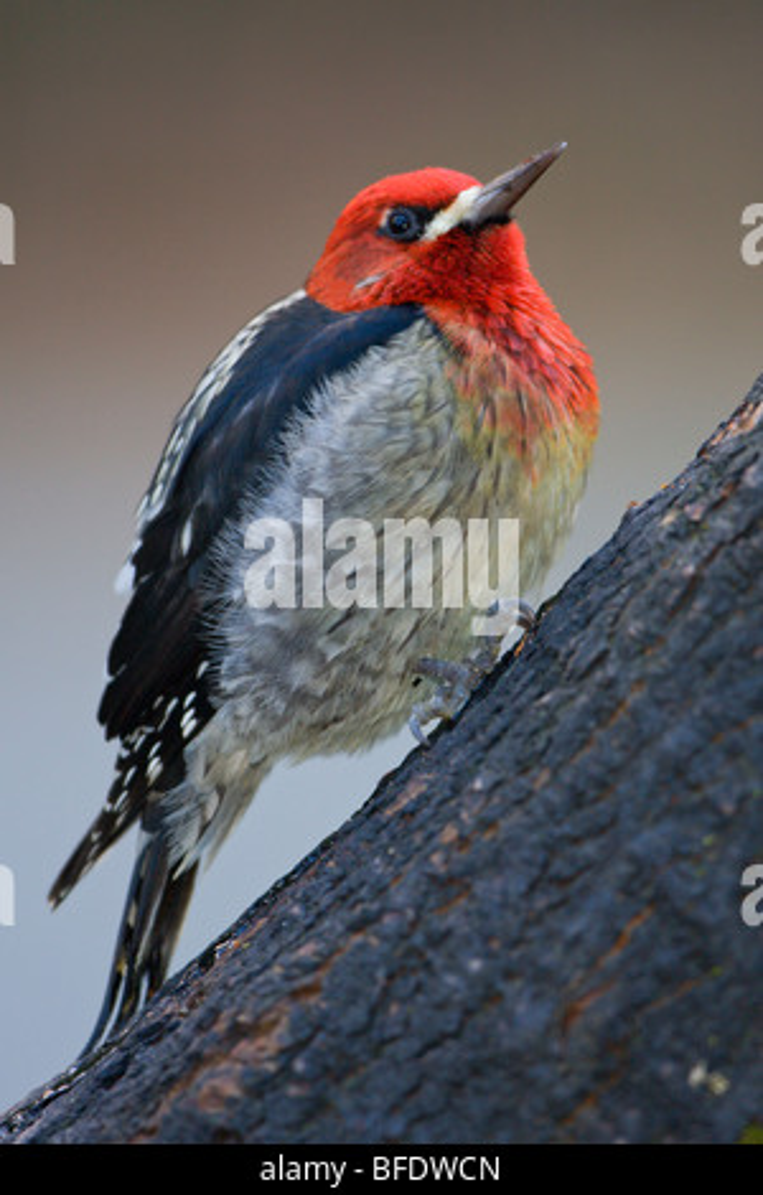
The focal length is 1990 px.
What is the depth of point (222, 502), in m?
0.387
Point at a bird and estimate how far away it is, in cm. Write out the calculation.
Pixel: (347, 441)
Edge pixels: (87, 1051), (560, 143)
Apparent span = √((560 - 87)² + (1051 - 143)²) = 1024 px
True span ≈ 20.0 cm
Depth = focal length · true span / apparent span = 1990 · 20.0 / 1024 = 38.9 cm
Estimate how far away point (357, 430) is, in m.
0.376
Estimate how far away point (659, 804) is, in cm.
25.8
